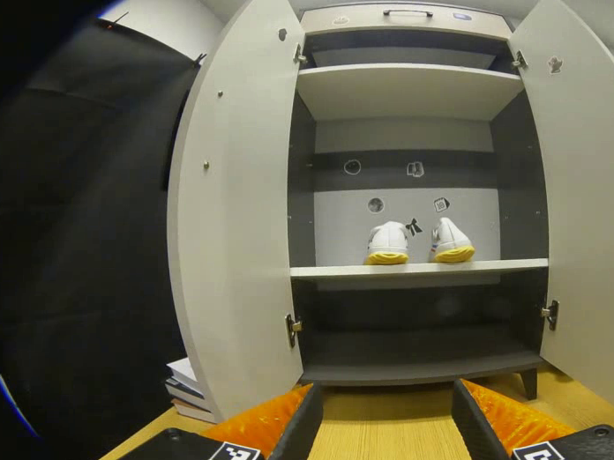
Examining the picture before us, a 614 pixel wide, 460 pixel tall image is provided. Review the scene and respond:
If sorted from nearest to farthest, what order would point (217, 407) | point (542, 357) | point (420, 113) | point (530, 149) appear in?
point (217, 407)
point (542, 357)
point (530, 149)
point (420, 113)

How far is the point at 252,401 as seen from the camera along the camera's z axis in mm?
272

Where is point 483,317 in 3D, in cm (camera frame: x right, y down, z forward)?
(43.2, 24.6, 56.7)

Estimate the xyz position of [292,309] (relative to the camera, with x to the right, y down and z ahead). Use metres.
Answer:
(-0.029, 0.149, 0.460)

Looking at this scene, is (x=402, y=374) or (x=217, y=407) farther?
(x=402, y=374)

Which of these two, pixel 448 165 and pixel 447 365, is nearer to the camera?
pixel 447 365

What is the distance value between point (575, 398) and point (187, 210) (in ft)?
2.288

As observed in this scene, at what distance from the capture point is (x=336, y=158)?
2.396ft

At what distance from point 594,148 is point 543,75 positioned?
7.97 inches

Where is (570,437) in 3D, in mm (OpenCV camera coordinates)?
(78, 76, 34)

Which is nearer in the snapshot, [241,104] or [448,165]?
[241,104]

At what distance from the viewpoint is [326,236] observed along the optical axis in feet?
2.433

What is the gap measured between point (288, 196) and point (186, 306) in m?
0.318

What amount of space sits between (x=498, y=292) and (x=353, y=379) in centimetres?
44.6

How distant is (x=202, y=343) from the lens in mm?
228

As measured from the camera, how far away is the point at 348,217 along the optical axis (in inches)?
28.54

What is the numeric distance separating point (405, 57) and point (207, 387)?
0.818 metres

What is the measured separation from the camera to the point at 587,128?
20.9cm

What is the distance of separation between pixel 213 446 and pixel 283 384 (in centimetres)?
34.1

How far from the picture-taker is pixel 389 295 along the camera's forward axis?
0.634 meters

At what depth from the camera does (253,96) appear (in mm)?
343

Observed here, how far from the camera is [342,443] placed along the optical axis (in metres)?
0.335

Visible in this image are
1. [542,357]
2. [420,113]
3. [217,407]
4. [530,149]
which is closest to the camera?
[217,407]
